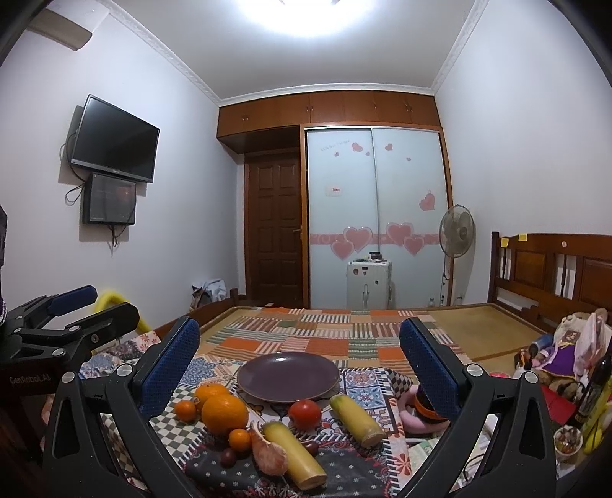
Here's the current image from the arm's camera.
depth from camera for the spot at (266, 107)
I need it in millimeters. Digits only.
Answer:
2310
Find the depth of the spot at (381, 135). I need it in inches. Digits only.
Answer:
84.0
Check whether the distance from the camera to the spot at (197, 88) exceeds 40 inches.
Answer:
yep
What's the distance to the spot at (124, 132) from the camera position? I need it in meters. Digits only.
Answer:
1.066
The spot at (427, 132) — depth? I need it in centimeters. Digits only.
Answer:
202.0
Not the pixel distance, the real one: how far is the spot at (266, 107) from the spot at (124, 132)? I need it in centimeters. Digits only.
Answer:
170.4
